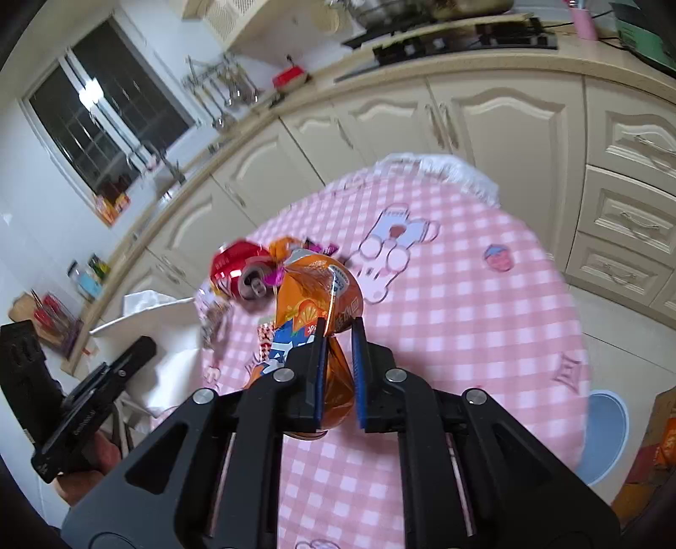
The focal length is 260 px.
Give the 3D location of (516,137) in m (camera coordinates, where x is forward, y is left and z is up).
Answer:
(0.484, -0.435, 0.303)

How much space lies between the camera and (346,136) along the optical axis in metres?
0.941

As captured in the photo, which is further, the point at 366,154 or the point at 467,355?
the point at 366,154

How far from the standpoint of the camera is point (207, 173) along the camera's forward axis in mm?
998

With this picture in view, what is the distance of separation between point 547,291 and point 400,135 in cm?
74.1

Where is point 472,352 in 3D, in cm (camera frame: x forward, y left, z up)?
(16.8, -9.8, -6.9)

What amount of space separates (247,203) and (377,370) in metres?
1.207

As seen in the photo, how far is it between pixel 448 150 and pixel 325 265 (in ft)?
2.355

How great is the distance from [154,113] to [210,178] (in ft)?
2.946

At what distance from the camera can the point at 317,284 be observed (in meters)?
0.142

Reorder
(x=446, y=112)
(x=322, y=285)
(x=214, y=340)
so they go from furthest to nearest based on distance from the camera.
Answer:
(x=446, y=112), (x=214, y=340), (x=322, y=285)

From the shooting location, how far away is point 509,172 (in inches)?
22.97

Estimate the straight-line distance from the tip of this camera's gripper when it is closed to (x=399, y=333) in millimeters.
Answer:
98

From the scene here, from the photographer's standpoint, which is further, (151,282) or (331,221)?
(151,282)

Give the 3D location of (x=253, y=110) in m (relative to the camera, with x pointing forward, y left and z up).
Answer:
(1.439, 0.568, 0.987)

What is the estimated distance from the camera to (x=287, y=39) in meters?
1.247

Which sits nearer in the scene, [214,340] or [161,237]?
[214,340]

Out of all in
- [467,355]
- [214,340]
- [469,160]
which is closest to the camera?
[467,355]

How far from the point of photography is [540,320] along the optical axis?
151mm

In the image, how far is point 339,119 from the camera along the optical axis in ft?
2.891

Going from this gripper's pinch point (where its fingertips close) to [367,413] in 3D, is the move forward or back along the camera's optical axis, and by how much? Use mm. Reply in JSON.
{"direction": "back", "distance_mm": 65}

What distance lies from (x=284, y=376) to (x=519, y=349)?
16.7cm

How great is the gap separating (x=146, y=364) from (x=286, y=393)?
0.156 m

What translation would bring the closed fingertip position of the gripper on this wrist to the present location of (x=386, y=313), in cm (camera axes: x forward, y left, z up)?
(10.0, -4.1, -1.2)

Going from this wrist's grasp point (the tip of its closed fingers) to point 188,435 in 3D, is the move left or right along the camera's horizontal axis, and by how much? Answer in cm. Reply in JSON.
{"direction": "left", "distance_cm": 4.0}

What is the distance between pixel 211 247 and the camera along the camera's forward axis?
1.103m

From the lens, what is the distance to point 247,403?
0.062 meters
